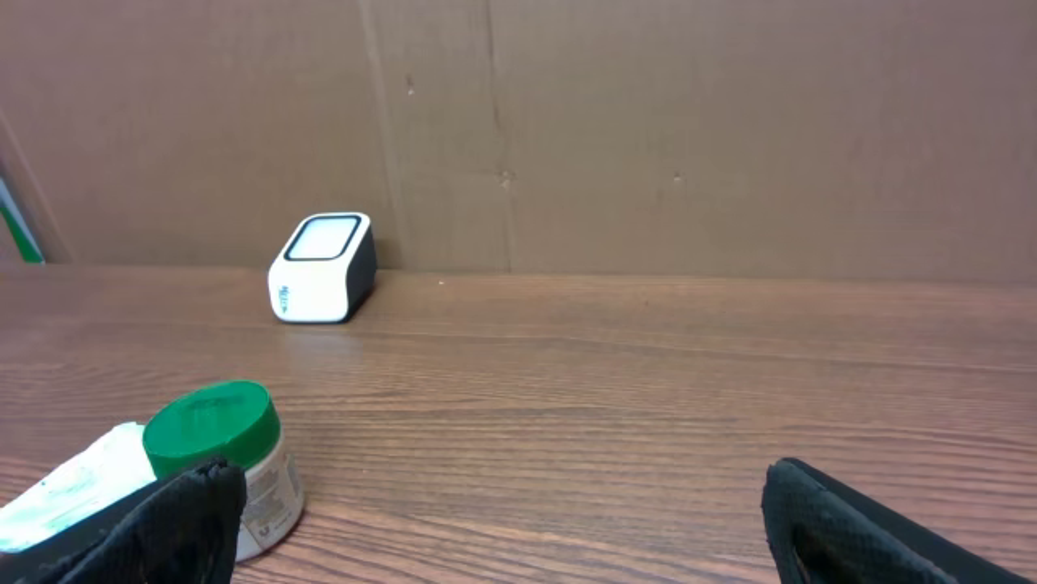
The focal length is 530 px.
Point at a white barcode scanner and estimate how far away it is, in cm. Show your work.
Pixel: (326, 265)
Endpoints: (271, 267), (376, 267)
Apparent size = 376 − 271 = 105 px
Physical size ≈ 11.4 cm
Depth = focal length × physical size / apparent size = 530 × 11.4 / 105 = 57.5 cm
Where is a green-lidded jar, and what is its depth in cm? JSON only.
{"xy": [221, 422], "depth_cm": 28.6}
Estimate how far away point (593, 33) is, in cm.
52.5
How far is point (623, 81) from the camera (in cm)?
53.7
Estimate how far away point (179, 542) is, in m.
0.078
